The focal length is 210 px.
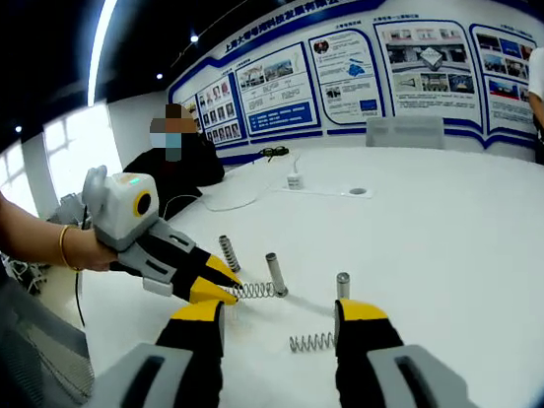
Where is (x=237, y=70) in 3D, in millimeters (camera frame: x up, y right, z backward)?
(1966, -535, -2574)

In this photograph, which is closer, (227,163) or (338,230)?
(338,230)

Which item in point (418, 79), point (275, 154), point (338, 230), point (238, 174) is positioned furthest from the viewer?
point (418, 79)

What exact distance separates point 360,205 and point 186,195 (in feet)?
1.77

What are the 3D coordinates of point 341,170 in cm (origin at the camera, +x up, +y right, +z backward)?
(10.8, 22.5, -64.2)

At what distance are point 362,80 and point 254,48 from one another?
60.33 inches

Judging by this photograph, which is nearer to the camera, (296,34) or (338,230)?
(338,230)

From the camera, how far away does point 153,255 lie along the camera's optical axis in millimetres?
202

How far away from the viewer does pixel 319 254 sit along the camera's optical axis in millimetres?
286

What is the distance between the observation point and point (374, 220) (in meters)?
0.33

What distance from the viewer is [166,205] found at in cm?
57.8

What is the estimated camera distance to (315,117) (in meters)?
2.23

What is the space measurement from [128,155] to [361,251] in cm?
491.7

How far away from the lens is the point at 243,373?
0.465ft

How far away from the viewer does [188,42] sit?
276.2 cm

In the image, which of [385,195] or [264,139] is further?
[264,139]

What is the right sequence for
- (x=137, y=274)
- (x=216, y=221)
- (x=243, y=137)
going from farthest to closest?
1. (x=243, y=137)
2. (x=216, y=221)
3. (x=137, y=274)

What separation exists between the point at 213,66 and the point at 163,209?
3.28 metres

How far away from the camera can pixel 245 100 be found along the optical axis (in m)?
2.73

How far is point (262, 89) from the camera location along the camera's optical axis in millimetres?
2480

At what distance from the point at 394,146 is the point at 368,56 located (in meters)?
1.36

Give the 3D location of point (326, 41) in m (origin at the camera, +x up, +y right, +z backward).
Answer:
(1.753, 0.568, -1.674)

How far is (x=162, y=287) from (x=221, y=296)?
2.35 inches
